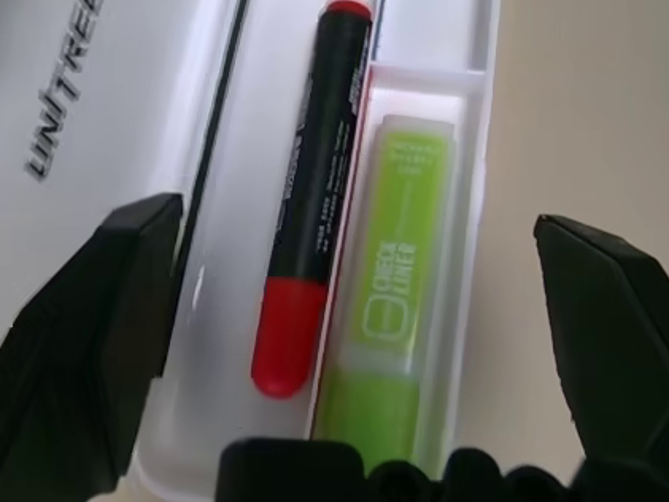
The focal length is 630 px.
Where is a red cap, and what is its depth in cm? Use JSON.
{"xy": [290, 337], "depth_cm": 17.8}
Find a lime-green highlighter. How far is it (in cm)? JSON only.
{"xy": [398, 280], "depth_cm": 17.9}
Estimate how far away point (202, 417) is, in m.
0.18
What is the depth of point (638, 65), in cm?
20.3
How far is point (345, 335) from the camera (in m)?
0.18
